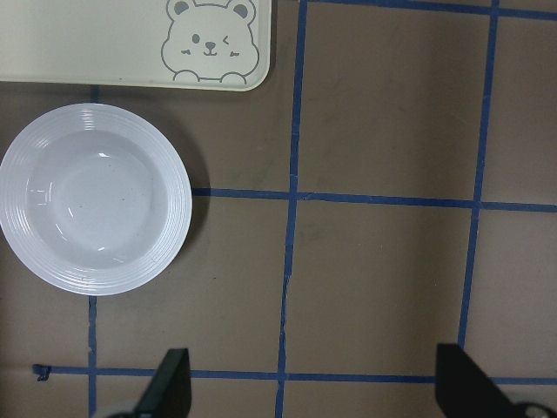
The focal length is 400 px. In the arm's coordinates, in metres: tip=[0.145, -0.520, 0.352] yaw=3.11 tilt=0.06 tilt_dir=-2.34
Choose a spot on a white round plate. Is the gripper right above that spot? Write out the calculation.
White round plate: pixel (178, 199)
Where the gripper would land: (280, 241)
Error right in the picture ≈ -0.120 m
Error up in the picture ≈ 0.054 m
Picture right, in the arm's axes = (cos(yaw), sin(yaw)) = (cos(3.11), sin(3.11)) = (-1.000, 0.032)
Picture up, in the arm's axes = (-sin(yaw), cos(yaw)) = (-0.032, -1.000)
Move = error right × picture right + error up × picture up = -0.120 × (-1.000, 0.032) + 0.054 × (-0.032, -1.000) = (0.118, -0.058) m
Target = tip + move = (0.145, -0.520) + (0.118, -0.058) = (0.263, -0.578) m
Distance to move = √(0.118² + (-0.058)²) = 0.131 m
Lined up (within 0.02 m)? 0.131 ≥ 0.02, so no
